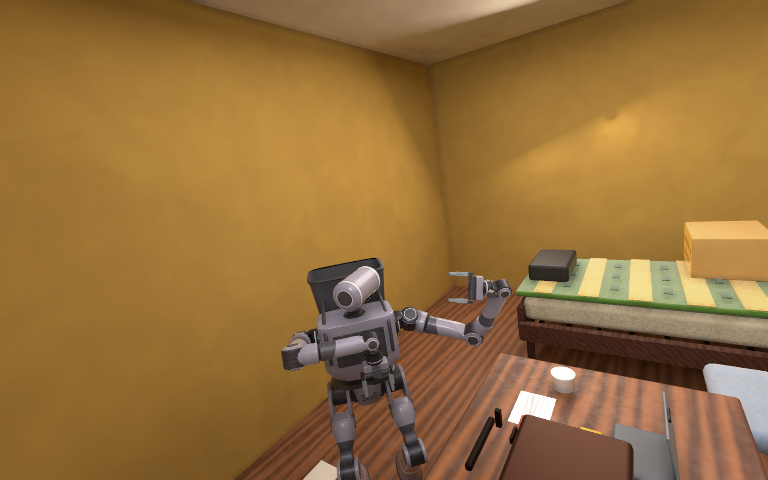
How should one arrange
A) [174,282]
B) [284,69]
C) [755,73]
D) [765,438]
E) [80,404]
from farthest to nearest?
[755,73] > [284,69] > [174,282] > [80,404] > [765,438]

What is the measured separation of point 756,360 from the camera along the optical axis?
1977 mm

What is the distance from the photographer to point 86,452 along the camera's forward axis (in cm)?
161.2

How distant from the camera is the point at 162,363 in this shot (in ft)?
6.13

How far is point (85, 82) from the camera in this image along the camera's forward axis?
1605mm

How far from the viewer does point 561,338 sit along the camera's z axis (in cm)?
256.4

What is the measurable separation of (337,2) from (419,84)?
193.2 cm

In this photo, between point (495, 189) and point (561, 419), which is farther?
point (495, 189)

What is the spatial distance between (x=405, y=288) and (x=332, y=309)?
7.135 feet

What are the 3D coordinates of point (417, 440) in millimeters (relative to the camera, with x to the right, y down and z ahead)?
(162, 971, 1713)

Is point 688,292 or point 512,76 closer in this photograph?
point 688,292

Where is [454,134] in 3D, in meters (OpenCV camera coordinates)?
(0.847, -1.268, 4.250)

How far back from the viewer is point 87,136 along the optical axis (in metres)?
1.61

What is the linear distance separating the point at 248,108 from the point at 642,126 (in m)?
3.38

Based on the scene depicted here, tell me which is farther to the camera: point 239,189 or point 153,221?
point 239,189

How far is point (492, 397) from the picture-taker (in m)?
1.52

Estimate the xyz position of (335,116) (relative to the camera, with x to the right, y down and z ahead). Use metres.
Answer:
(-0.402, -1.023, 2.928)

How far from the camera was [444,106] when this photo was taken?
422.9cm

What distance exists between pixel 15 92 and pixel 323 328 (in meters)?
1.57

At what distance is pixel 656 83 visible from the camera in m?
3.10

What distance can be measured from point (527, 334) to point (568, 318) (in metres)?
0.32

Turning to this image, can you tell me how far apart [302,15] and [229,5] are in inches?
18.81

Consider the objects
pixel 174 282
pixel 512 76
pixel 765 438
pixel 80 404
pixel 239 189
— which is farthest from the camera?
pixel 512 76
